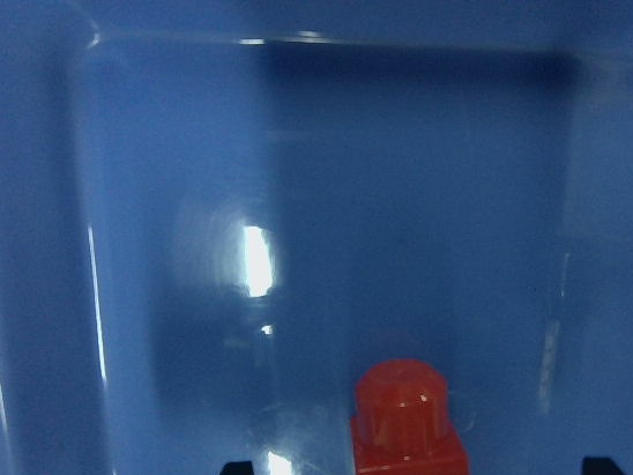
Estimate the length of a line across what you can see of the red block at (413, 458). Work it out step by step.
Real size ~ 2.9 cm
Edges: (355, 463), (465, 454)
Apparent size = sqrt((465 - 355)**2 + (463 - 454)**2) = 110 px
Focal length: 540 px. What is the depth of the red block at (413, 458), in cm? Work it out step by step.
Depth = focal length * real size / apparent size = 540 * 2.9 / 110 = 14.2 cm
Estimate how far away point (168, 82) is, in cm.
13.7
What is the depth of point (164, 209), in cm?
14.4
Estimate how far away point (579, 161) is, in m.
0.156
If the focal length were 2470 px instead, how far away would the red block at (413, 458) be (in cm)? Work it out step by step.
Depth = focal length * real size / apparent size = 2470 * 2.9 / 110 = 65.1 cm
